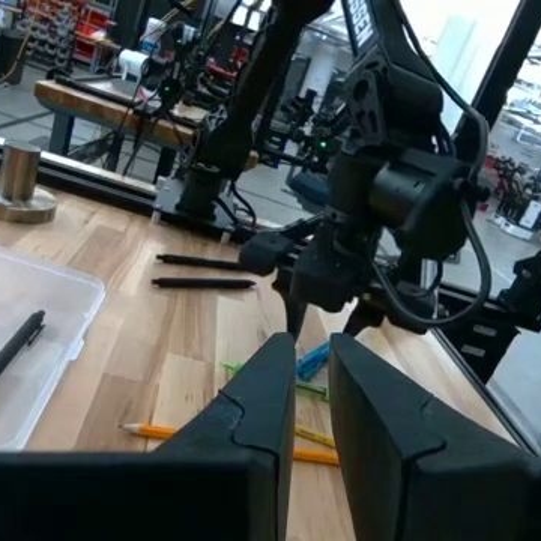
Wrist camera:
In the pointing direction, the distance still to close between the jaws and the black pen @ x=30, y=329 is 24.1 cm.
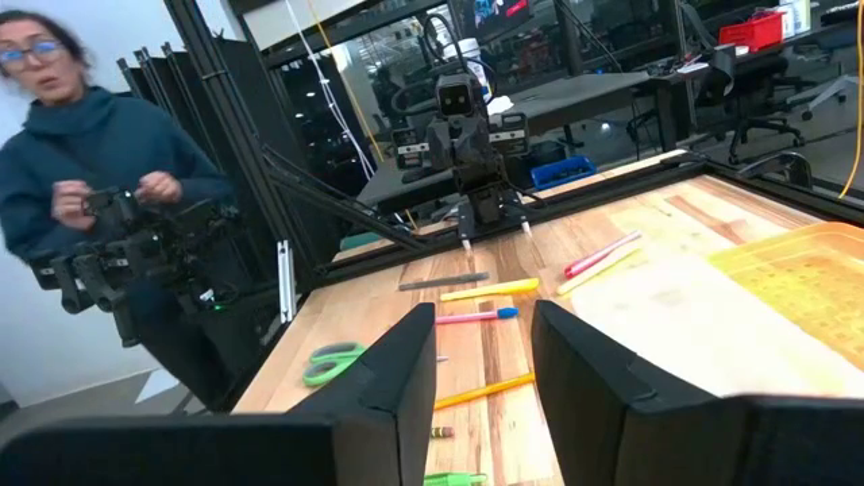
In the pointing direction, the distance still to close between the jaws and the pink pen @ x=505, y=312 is 36.1 cm.
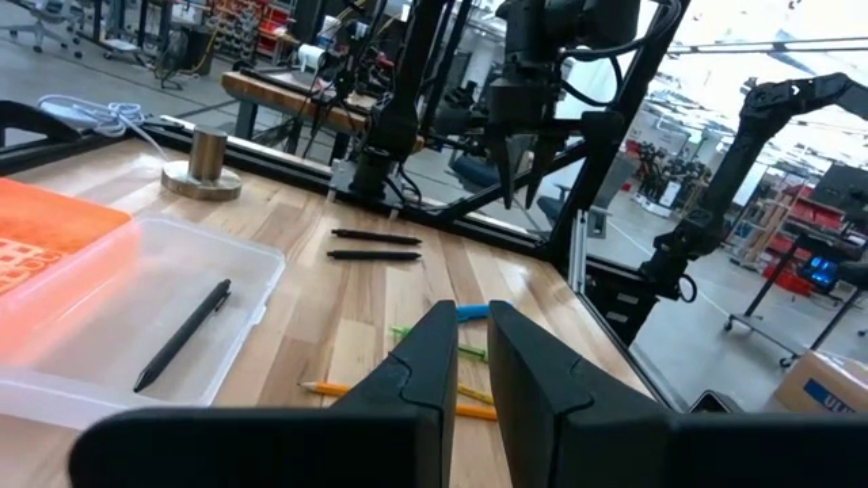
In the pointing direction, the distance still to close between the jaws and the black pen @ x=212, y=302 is 22.9 cm.
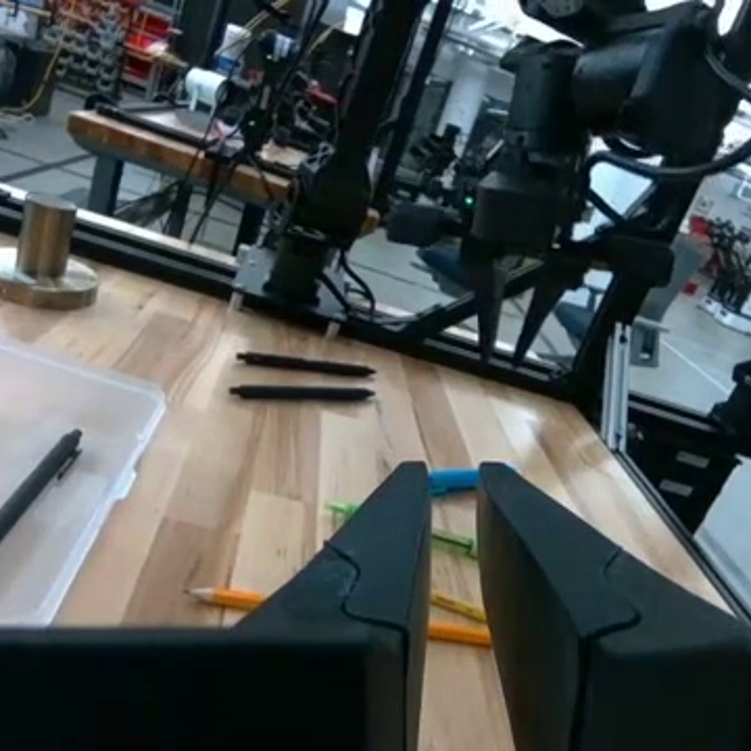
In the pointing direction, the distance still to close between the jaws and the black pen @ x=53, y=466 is 22.9 cm.
